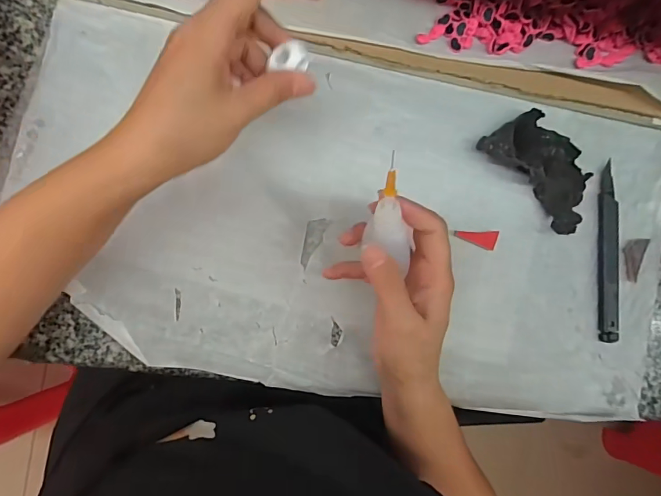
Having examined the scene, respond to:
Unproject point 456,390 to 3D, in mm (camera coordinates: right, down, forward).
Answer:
(101, 114, 331)

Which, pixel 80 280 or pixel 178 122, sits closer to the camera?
pixel 178 122

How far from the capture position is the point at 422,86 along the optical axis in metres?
0.336

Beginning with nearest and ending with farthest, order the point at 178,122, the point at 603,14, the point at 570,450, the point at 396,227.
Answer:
the point at 178,122 → the point at 396,227 → the point at 603,14 → the point at 570,450

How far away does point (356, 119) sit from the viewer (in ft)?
1.073

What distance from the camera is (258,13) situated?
230mm

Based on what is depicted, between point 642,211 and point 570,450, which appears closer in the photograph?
point 642,211

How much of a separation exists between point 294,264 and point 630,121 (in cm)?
31.0

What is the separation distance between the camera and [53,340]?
0.292m

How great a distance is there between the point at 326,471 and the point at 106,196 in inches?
7.81

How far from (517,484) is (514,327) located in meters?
1.461

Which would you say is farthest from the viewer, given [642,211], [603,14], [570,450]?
[570,450]

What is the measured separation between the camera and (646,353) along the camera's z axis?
0.356 m

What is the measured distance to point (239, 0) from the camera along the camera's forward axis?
0.627ft

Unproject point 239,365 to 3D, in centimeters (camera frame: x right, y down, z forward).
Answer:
(-6.7, 8.7, 30.7)

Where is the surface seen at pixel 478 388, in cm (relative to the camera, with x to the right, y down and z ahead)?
(12.0, 11.4, 33.6)

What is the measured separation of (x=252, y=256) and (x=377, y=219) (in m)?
0.111

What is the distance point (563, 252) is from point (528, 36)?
0.582 feet

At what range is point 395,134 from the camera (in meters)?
0.331

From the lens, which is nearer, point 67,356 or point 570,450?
point 67,356

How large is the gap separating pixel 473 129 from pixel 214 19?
22.6 centimetres

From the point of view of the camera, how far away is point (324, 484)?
244mm

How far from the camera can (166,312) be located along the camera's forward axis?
303mm
